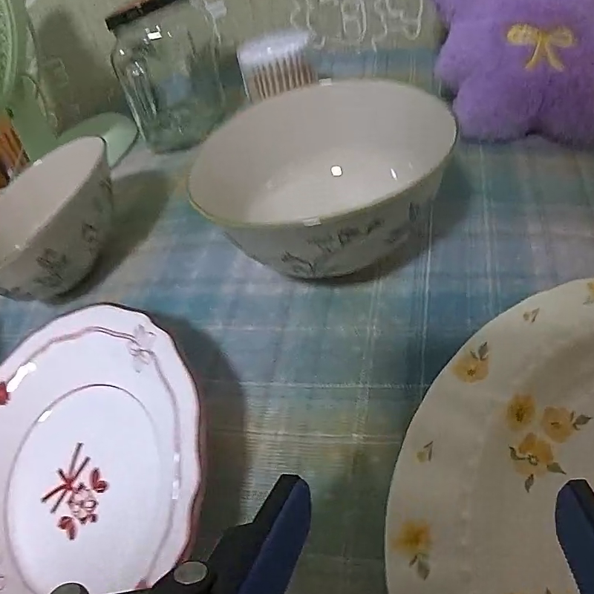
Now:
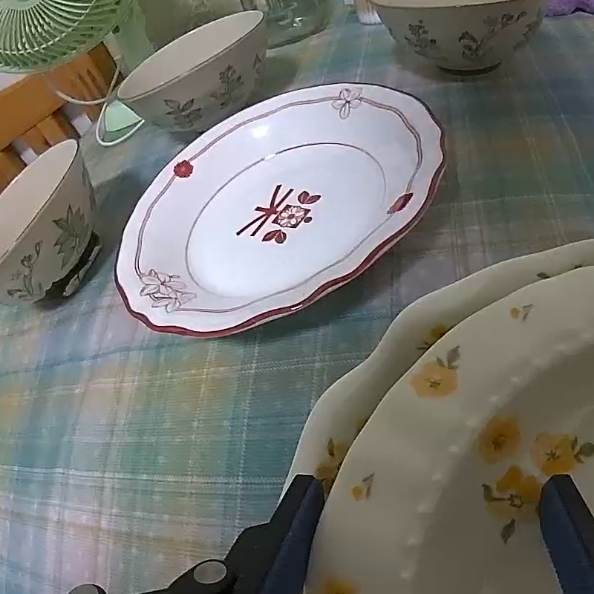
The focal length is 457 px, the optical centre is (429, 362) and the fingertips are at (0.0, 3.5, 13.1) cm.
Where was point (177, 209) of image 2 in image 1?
out of view
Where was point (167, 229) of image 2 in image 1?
out of view
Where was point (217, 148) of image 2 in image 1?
[30, 371]
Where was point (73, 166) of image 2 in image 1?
out of view
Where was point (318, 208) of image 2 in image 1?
[103, 503]
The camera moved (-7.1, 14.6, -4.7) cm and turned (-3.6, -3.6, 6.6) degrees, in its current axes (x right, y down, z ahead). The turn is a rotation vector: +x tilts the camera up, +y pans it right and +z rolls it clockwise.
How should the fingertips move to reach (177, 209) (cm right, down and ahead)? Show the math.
Same point in image 1: out of view, so can't triangulate
Depth ≈ 22.1 cm
Right of the camera ≈ -14.4 cm
Down from the camera ≈ -8.8 cm
Offset = (right, down, depth) - fingertips = (-14.4, -8.8, 22.1) - (0.0, 3.5, 13.1) = (-14.4, -12.3, 9.0) cm
Between the fingers? no
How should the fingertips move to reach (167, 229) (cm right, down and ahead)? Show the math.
Same point in image 1: out of view, so can't triangulate
Depth ≈ 21.4 cm
Right of the camera ≈ -14.4 cm
Down from the camera ≈ -7.4 cm
Offset = (right, down, depth) - fingertips = (-14.4, -7.4, 21.4) - (0.0, 3.5, 13.1) = (-14.4, -10.9, 8.3) cm
Between the fingers? no
